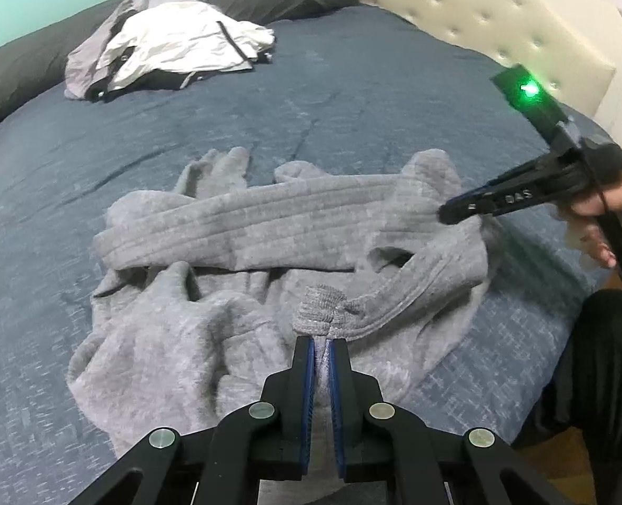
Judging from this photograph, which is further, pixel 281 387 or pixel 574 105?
pixel 574 105

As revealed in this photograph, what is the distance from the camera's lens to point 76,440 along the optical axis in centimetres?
19.8

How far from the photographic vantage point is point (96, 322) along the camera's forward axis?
0.254 m

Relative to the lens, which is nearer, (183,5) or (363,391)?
(363,391)

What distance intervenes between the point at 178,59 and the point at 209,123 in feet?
0.777

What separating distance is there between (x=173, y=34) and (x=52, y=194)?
0.424 m

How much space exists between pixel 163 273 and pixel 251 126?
329 millimetres

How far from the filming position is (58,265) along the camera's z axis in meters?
0.301

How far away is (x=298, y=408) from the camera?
0.083 m

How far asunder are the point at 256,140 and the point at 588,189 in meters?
0.433

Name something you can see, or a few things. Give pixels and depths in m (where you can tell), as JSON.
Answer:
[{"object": "crumpled grey knit sweater", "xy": [266, 228], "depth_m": 0.300}, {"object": "blue bedspread", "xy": [2, 270]}]

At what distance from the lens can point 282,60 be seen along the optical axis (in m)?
0.680

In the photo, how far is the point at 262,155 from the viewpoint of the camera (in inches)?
17.41

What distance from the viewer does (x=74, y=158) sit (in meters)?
0.422

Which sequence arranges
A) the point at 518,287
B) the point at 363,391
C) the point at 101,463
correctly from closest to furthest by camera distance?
1. the point at 363,391
2. the point at 101,463
3. the point at 518,287

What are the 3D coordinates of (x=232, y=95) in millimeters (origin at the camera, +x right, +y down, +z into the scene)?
(-152, -302, 562)

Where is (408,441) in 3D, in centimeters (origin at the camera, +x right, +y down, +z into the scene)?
(2.3, 4.5, 6.5)

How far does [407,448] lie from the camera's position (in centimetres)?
6.3
